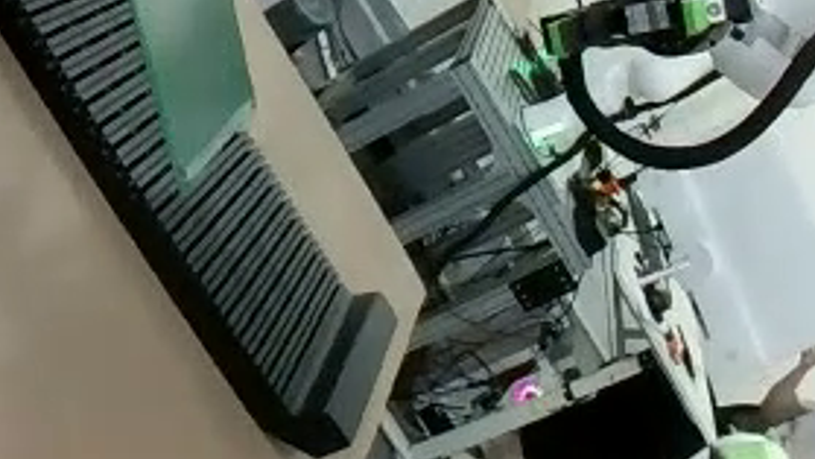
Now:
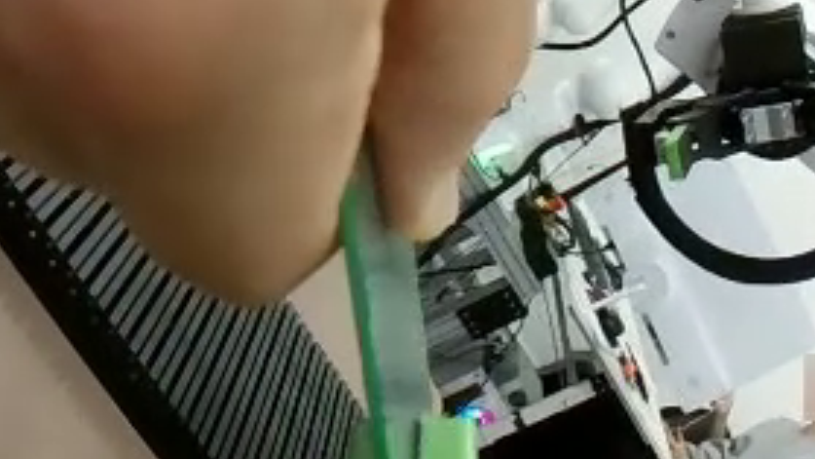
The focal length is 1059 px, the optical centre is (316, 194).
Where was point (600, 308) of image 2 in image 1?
[647, 284]
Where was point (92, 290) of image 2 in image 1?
[91, 106]
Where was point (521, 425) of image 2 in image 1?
[571, 398]
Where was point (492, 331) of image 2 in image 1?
[545, 306]
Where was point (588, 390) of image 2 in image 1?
[635, 365]
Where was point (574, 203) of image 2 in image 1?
[631, 188]
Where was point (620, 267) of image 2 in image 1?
[668, 246]
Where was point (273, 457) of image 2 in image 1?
[231, 258]
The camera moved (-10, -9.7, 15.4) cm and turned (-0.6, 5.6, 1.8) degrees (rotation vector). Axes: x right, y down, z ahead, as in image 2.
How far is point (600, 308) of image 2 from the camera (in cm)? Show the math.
Match in image 1: (647, 284)
Lens distortion: too large to triangulate
Depth ≈ 255.9 cm
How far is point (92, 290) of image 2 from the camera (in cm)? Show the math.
Match in image 1: (91, 106)
Lens distortion: small
With the camera's turn undone = (91, 106) rotated by (0.6, -5.6, -1.8) degrees = (-23, 101)
Shift in y = 101 - 290 = -189 px
Pixels from centre = 101 - 194 = -93 px
Depth = (focal length · move down - pixels from centre · move ahead) / shift = (1059 · (-9.7) - (-93) · 15.4) / (-189) = (-10272.3 - (-1432.2)) / (-189) = -8840.1 / (-189) = 46.8 cm
